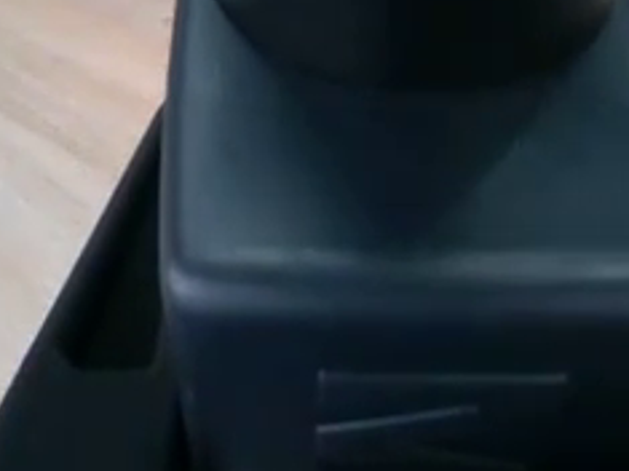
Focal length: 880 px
Along the camera's viewing axis, the bottle seen at (434, 140) is 65 millimetres out.
The estimated depth of the point at (156, 9) from the camera is 501 millimetres.
The straight-line distance between the point at (301, 180) and the bottle seen at (434, 140) is 11 millimetres.
The camera is separated from the point at (73, 367) by 80 millimetres.
The depth of the point at (65, 394) is 77 millimetres.
The segment joining the point at (156, 9) and the point at (504, 81) has a length of 464 millimetres.
The real-world distance between the point at (600, 440) and the point at (73, 367) is approximately 45 millimetres.
